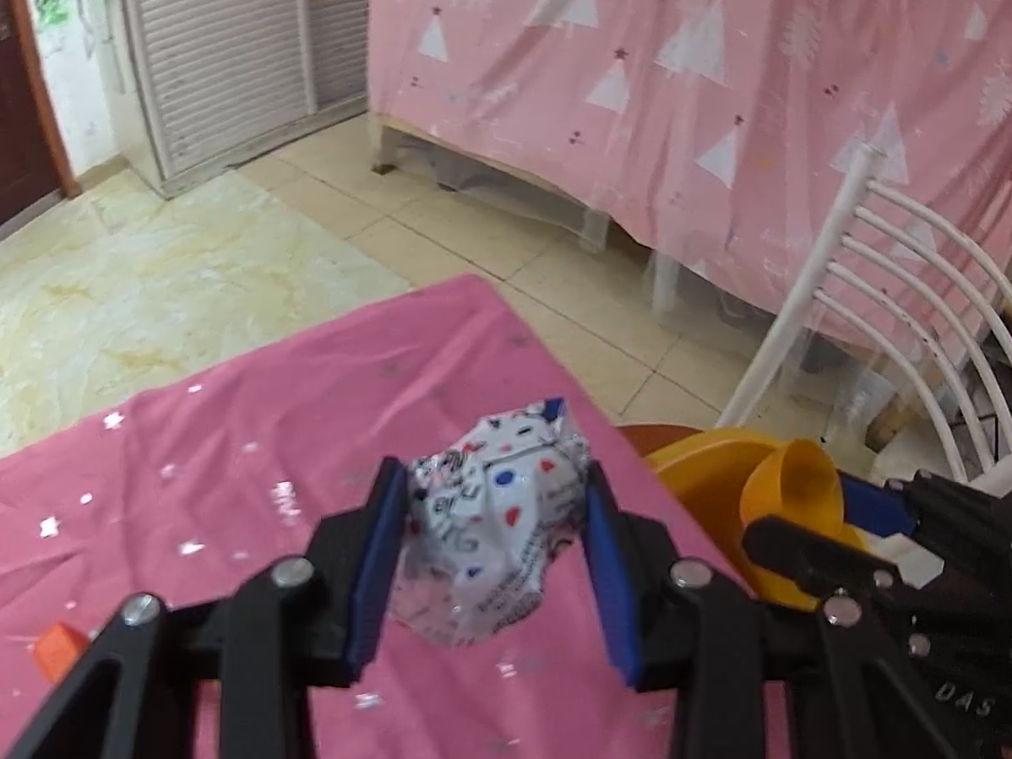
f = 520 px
narrower than 0.69 in, the cartoon-printed wrapper?
=> nope
Checking: how far is the cartoon-printed wrapper from my camera right now, in inches?
=> 3.8
